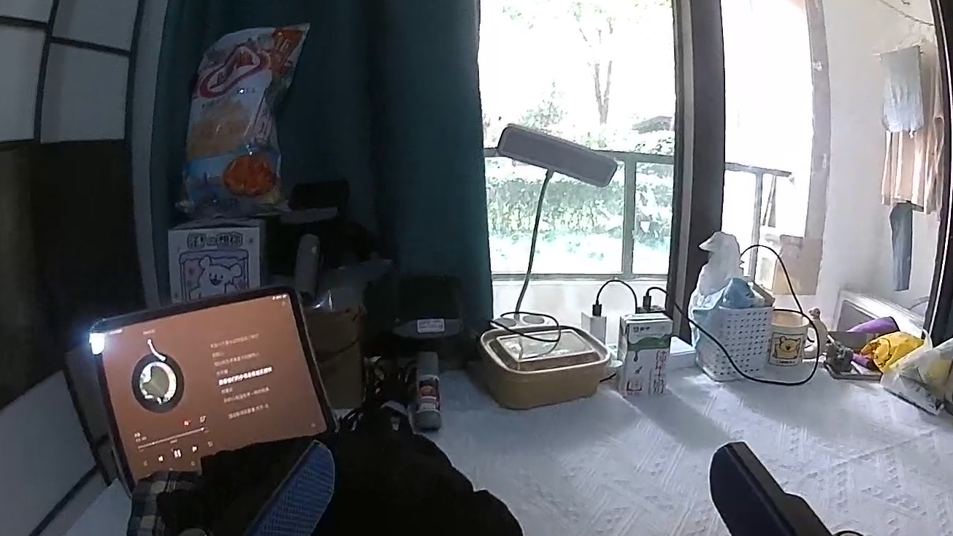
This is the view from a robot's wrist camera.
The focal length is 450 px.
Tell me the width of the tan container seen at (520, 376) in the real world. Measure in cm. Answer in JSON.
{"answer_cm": 16.0}
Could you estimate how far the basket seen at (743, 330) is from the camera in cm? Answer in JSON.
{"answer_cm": 60.0}
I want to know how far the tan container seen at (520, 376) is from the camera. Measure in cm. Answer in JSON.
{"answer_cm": 52.5}
